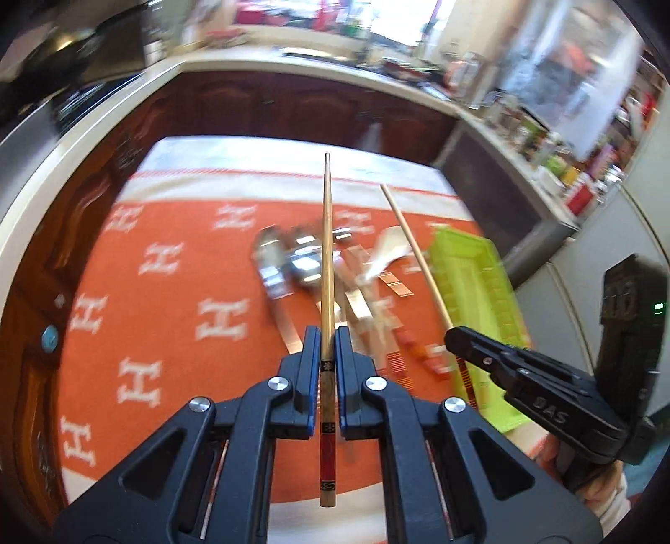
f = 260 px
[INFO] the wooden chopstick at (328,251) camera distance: 0.155 metres.
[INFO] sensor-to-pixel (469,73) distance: 0.826 metres.
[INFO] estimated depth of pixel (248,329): 0.248 metres.
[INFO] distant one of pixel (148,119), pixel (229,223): Pixel (148,119).
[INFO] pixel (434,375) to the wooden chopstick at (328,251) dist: 0.215 metres.
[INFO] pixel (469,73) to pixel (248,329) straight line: 1.347 metres.
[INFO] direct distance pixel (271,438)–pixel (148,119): 0.791 metres.
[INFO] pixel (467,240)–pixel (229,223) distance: 0.362 metres.
